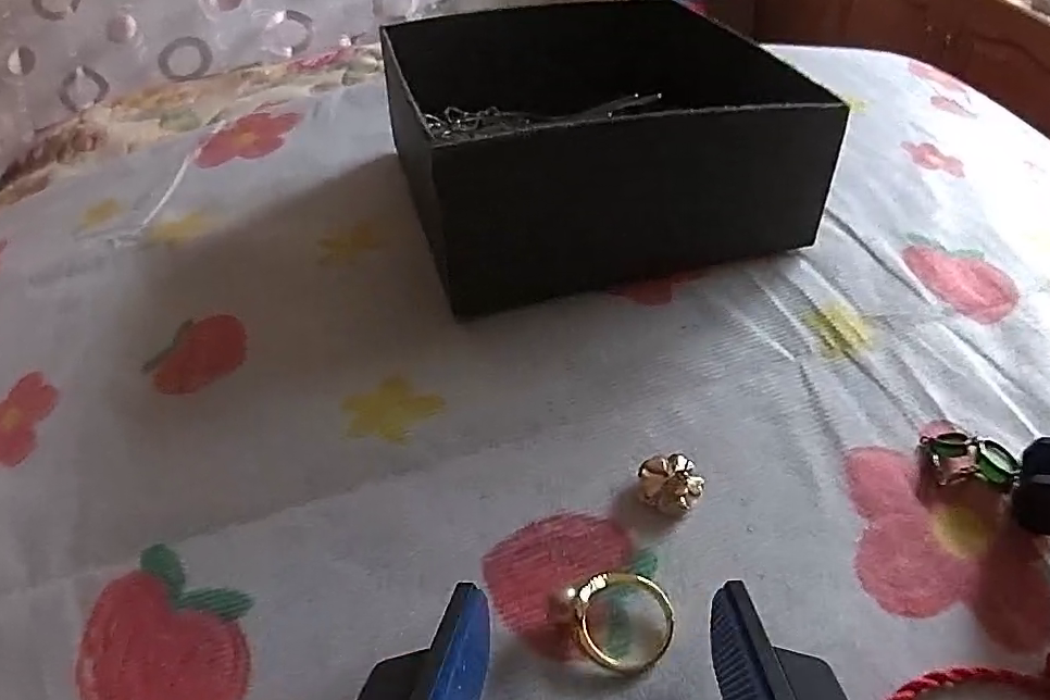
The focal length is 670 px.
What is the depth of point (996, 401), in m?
0.177
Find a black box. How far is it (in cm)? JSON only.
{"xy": [724, 172], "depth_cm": 18.0}
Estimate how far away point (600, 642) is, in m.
0.129
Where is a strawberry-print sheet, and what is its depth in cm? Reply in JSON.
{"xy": [180, 451], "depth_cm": 15.4}
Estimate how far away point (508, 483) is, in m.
0.153
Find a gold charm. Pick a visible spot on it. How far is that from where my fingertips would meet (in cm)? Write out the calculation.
Where the fingertips would meet: at (598, 607), depth ≈ 13.1 cm
Gold charm: at (670, 480), depth ≈ 14.9 cm
Forward = object depth − fingertip depth = 14.9 − 13.1 = 1.8 cm
Right of the fingertips ≈ 1.6 cm
Down from the fingertips ≈ -2.4 cm
Distance = √(forward² + right² + down²) = √(1.8² + 1.6² + (-2.4)²) = 3.4 cm
